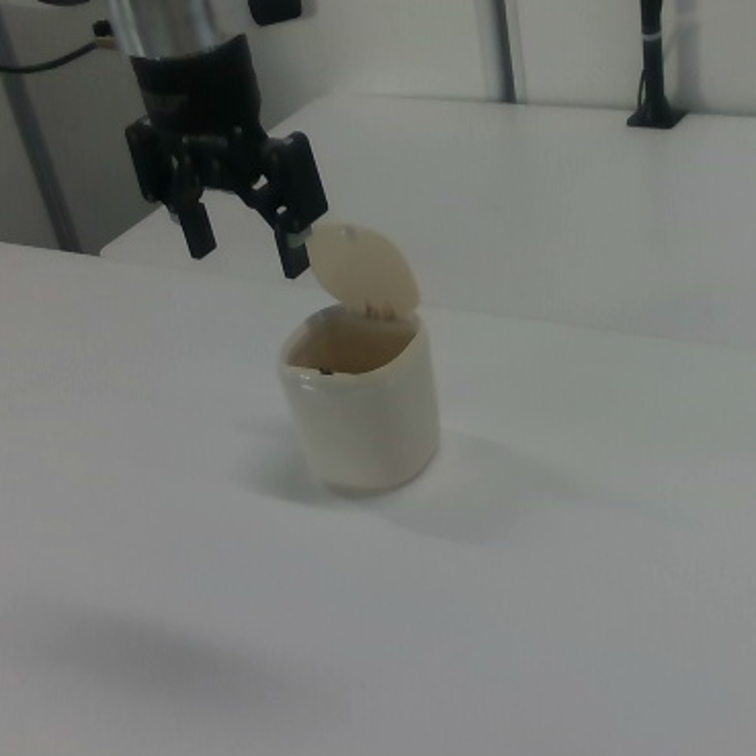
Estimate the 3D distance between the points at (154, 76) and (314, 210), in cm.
13.3
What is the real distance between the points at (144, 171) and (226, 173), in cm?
8.9
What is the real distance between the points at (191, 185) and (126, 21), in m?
0.142
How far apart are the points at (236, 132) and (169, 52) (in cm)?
7.2
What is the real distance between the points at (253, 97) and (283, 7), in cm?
6.7
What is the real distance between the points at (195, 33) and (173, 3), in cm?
2.3
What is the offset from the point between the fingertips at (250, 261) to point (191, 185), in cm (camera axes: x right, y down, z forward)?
-3.8, -5.1, -2.4
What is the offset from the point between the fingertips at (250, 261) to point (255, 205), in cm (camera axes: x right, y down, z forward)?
1.4, -3.2, -6.2
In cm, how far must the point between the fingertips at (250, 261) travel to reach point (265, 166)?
7.9
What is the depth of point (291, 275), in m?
0.871
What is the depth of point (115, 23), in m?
0.773
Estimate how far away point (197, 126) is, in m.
0.803
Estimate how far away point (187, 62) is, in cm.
80.3
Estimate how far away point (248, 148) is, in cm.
82.2
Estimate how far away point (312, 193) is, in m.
0.840
